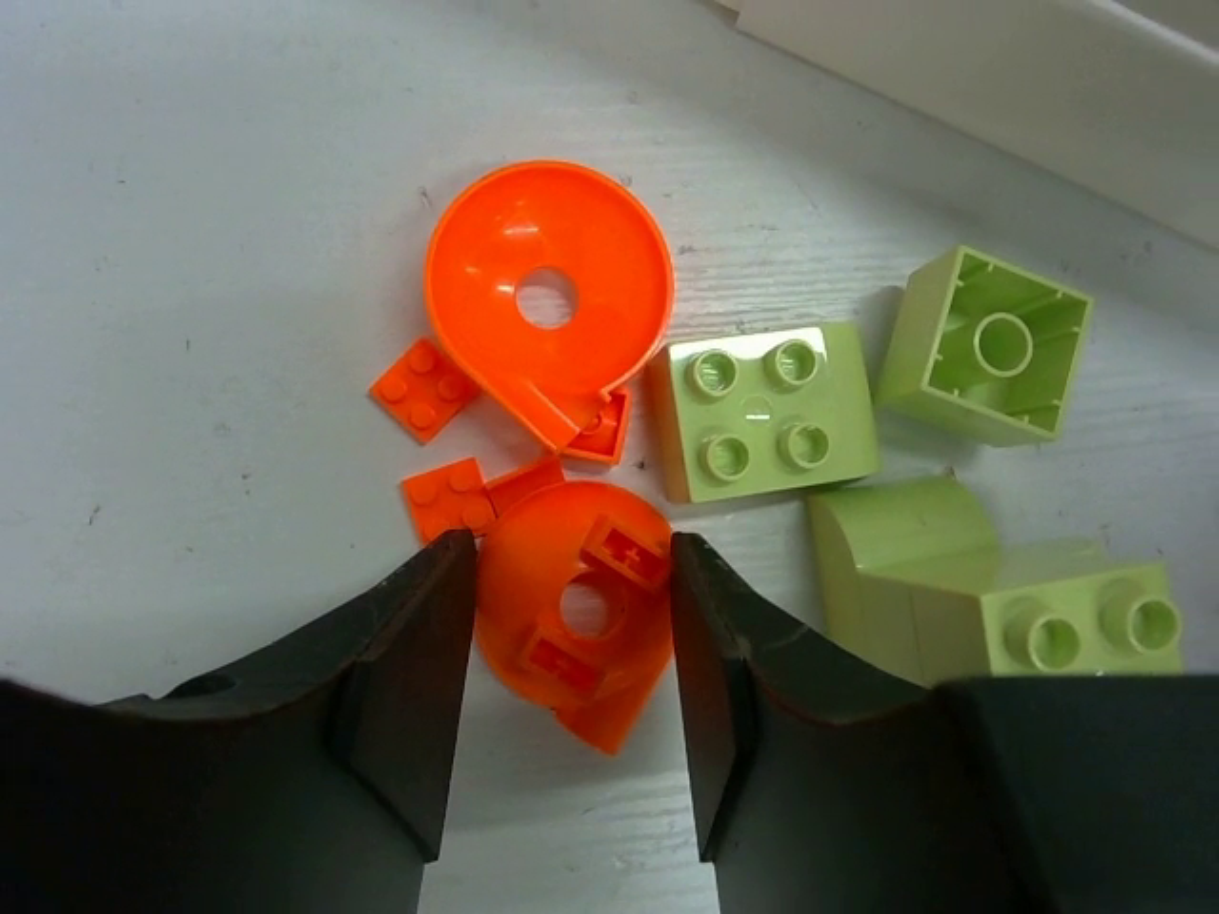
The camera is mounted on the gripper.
the green block near (987, 334) est. width: 36 millimetres.
the green block near (987, 334) depth (from camera): 153 millimetres.
